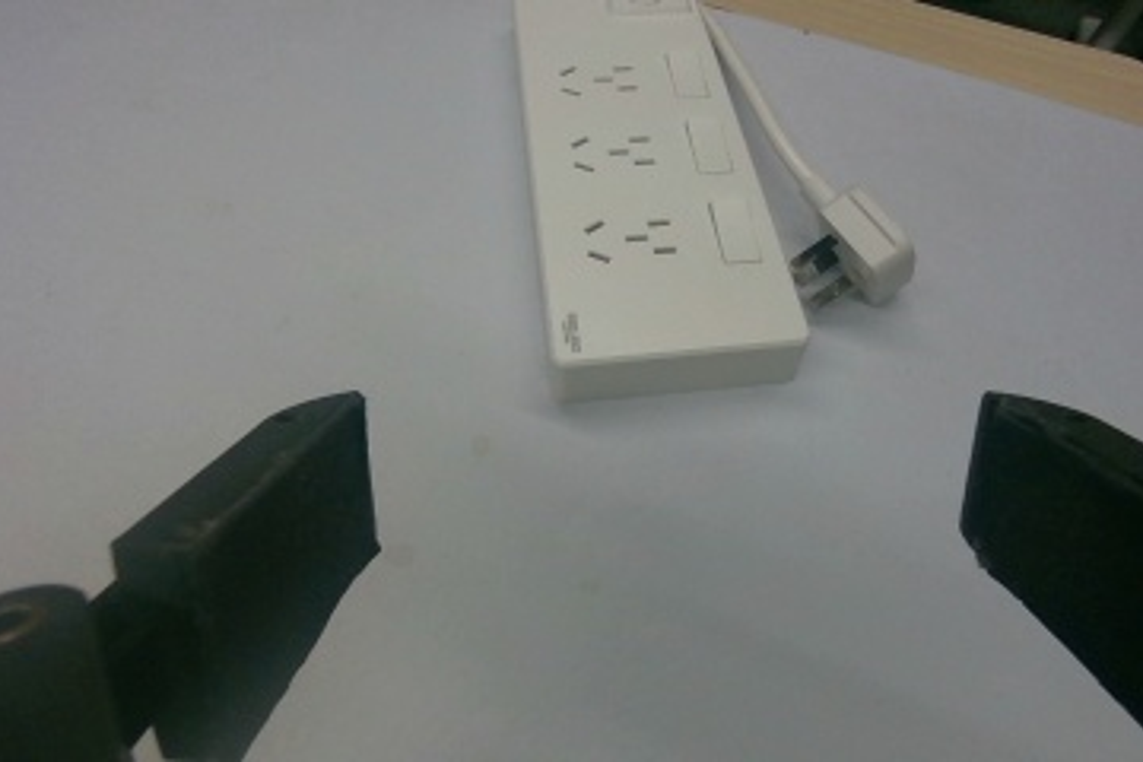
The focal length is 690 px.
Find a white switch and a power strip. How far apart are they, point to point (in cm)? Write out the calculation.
White switch: pixel (731, 220), depth ≈ 25.0 cm
Power strip: pixel (674, 312), depth ≈ 23.0 cm
Offset in the image plane ≈ 4.2 cm
Depth offset = 25.0 - 23.0 = 2.0 cm
Total distance = √(offset in the image plane² + depth offset²) = √(4.2² + 2.0²) = 4.7 cm
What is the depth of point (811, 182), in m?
0.27
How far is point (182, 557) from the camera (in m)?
0.06
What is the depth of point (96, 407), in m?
0.23
